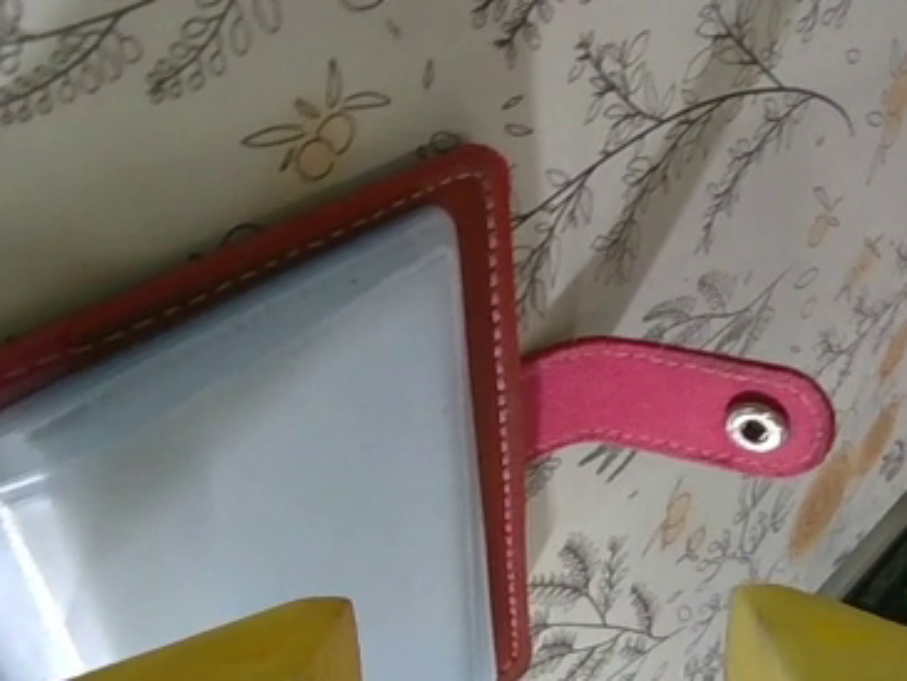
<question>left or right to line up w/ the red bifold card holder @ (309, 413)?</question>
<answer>left</answer>
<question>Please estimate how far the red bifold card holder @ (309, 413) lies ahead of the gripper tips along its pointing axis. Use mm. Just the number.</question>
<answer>24</answer>
